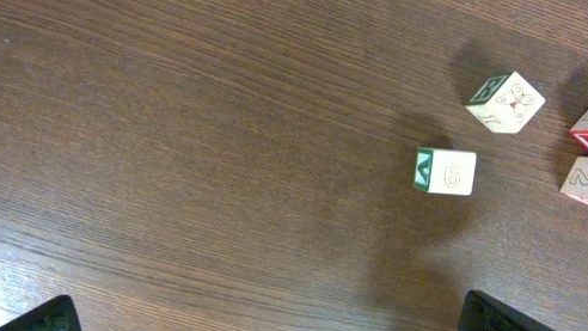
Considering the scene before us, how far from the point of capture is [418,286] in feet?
1.026

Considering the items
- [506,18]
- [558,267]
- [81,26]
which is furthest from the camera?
[558,267]

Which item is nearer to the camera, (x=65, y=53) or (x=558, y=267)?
(x=65, y=53)

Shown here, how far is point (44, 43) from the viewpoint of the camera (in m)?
0.274

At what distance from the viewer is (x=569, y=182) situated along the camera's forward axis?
309 mm

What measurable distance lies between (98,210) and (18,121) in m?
0.088

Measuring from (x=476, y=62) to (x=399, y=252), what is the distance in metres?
0.156

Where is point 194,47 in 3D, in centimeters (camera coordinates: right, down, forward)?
(-7.3, -8.6, 28.3)

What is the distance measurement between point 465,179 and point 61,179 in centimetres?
29.5

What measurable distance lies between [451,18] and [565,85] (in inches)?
4.09

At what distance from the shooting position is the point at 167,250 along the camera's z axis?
0.294 m

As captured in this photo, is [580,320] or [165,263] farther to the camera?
[580,320]

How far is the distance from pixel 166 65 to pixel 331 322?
236mm

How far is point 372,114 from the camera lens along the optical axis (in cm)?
29.8

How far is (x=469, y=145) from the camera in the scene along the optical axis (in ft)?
1.005

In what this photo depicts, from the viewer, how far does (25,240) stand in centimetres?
28.4

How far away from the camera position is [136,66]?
281 millimetres

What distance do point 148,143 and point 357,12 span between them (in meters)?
0.183

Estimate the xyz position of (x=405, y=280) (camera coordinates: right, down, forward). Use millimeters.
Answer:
(89, 92, 312)

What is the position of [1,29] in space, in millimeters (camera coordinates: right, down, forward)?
(-212, -99, 270)

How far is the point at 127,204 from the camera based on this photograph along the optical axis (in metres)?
0.288

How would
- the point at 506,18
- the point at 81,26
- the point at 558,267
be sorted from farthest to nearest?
the point at 558,267 → the point at 506,18 → the point at 81,26

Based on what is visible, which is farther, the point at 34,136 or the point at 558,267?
the point at 558,267
